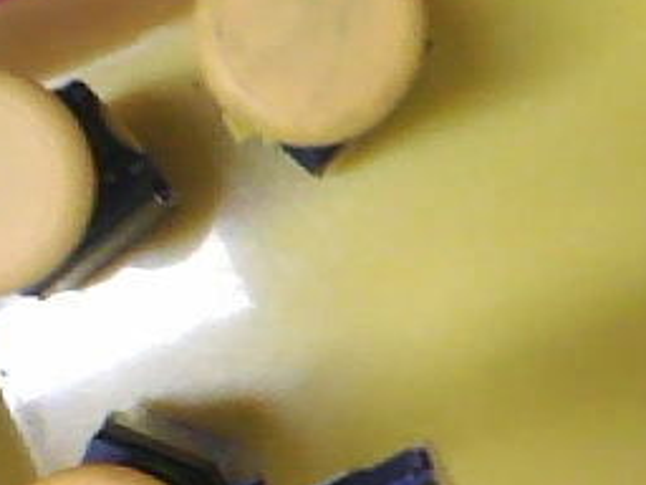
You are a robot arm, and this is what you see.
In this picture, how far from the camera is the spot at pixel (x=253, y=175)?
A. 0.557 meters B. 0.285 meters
B
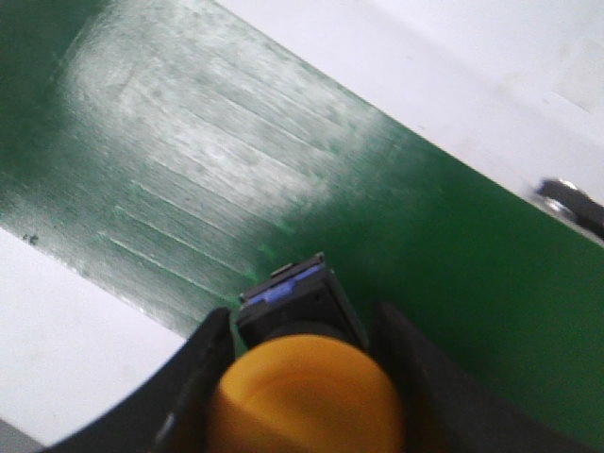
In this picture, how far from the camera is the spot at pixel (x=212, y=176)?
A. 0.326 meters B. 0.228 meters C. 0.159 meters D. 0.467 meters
B
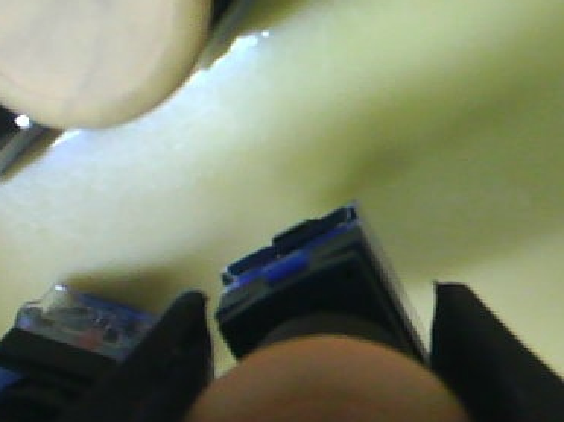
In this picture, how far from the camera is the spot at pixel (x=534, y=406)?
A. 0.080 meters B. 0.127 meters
A
